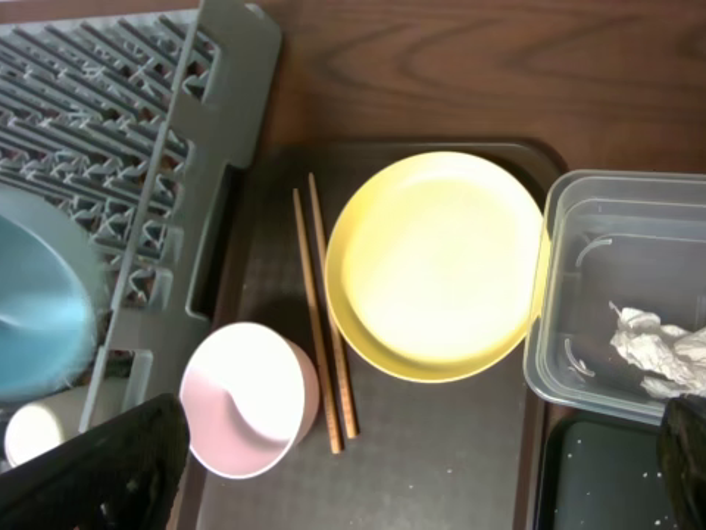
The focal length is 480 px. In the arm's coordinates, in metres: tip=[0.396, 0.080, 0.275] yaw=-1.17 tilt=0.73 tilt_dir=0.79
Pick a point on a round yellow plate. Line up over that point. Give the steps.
Round yellow plate: pixel (431, 255)
Where the gripper would land: (538, 395)
Offset right in the image ~ -0.082 m
Offset up in the image ~ 0.112 m
Image right, in the arm's axes = (cos(yaw), sin(yaw)) = (cos(-1.17), sin(-1.17)) = (0.390, -0.921)
Image up, in the arm's axes = (-sin(yaw), cos(yaw)) = (0.921, 0.390)
Move = offset right * image right + offset up * image up = -0.082 * (0.390, -0.921) + 0.112 * (0.921, 0.390) = (0.071, 0.119) m
Goal = tip + move = (0.396, 0.080) + (0.071, 0.119) = (0.467, 0.199) m
Length of the move = sqrt(0.071**2 + 0.119**2) = 0.139 m
Lined up to begin with (within 0.02 m)? 0.139 >= 0.02, so no
